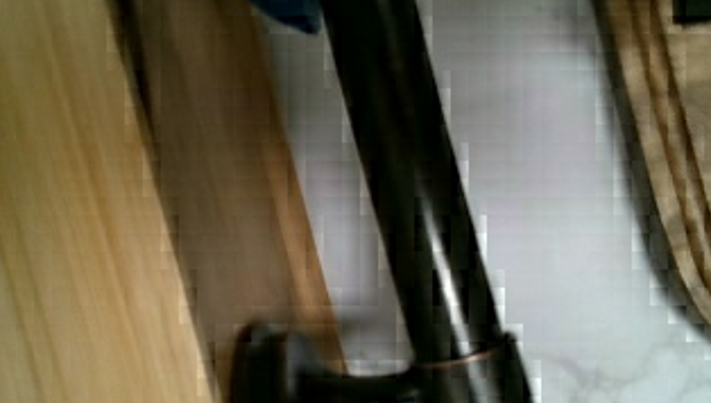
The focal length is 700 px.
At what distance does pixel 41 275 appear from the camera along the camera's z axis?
120mm

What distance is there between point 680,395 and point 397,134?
151mm

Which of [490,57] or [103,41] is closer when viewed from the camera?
[103,41]

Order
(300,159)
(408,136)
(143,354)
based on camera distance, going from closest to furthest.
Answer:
(143,354) → (408,136) → (300,159)

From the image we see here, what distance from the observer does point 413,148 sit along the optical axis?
0.15 meters

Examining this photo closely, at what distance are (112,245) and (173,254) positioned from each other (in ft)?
0.04

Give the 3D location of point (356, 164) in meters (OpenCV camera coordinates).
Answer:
(0.000, -0.013, 0.242)

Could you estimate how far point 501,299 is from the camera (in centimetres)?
23.9

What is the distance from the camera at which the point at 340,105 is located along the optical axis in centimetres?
24.2

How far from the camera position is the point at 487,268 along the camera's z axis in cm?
24.0

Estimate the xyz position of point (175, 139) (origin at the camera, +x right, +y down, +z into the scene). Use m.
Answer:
(-0.035, -0.012, 0.136)

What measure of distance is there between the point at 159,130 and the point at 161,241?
2.2 cm

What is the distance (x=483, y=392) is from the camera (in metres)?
0.15

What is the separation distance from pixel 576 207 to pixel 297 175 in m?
0.10

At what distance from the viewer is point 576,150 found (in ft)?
0.77

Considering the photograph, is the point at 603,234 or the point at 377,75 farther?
the point at 603,234

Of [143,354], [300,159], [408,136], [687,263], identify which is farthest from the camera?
[300,159]

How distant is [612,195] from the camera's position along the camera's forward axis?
23.3 cm

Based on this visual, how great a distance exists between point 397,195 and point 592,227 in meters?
0.11

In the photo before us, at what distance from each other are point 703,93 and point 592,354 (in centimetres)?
9.1

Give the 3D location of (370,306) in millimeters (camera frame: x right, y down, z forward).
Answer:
(5, 36, 241)

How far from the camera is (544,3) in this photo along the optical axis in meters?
0.23

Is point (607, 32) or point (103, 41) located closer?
point (103, 41)
